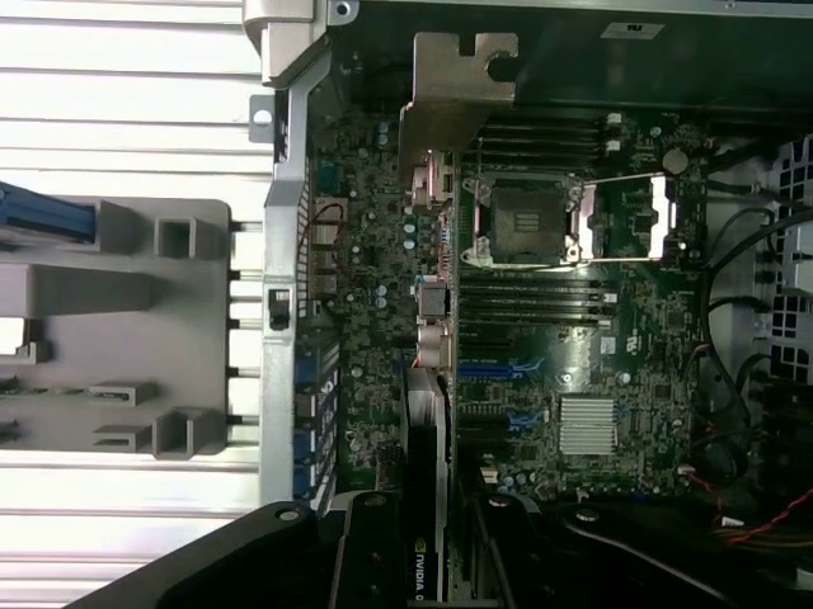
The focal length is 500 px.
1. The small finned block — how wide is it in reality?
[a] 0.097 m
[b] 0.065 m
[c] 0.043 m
[c]
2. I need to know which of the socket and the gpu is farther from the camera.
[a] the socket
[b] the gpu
[a]
